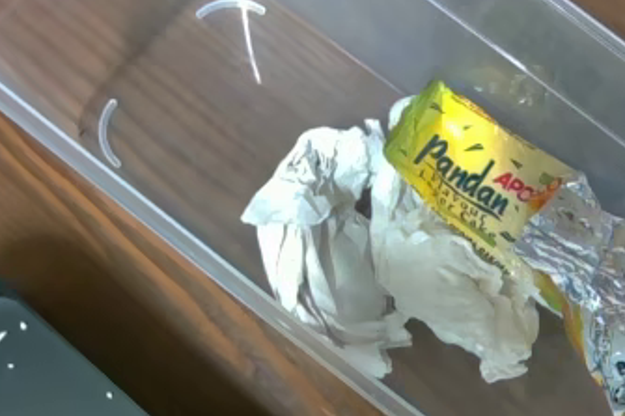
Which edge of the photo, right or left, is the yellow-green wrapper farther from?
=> left
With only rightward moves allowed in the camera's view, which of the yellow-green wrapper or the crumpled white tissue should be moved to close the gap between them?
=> the crumpled white tissue
